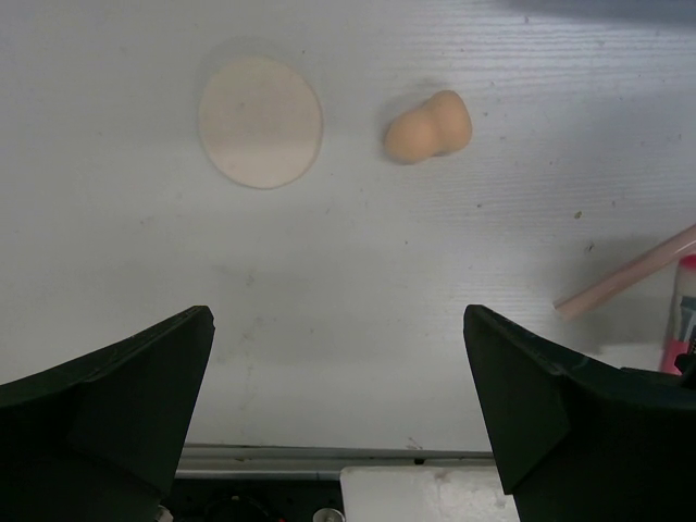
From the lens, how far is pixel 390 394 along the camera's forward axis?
361mm

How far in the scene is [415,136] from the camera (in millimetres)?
268

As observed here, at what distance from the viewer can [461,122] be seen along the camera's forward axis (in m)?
0.261

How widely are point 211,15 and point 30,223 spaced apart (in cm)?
22.2

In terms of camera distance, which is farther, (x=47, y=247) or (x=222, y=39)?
(x=47, y=247)

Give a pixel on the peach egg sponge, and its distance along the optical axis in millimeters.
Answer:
(426, 128), 265 millimeters

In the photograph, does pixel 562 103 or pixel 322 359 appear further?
pixel 322 359

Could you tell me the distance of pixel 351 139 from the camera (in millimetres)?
301

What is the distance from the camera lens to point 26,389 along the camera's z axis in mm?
77

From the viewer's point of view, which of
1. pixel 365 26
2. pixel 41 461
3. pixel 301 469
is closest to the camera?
pixel 41 461

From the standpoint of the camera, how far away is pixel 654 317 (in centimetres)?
32.0

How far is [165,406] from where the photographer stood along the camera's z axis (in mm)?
115

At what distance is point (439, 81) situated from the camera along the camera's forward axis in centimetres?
28.4

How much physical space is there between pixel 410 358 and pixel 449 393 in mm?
46

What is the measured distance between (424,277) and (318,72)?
166 mm

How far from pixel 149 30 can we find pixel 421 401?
348mm

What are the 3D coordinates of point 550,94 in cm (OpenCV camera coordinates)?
(13.3, -11.5, 28.1)

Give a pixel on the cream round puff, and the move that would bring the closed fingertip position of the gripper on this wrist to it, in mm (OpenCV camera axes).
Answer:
(261, 122), offset (-56, -117, 146)

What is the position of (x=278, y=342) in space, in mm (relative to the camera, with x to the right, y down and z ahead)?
(-60, 62, 355)
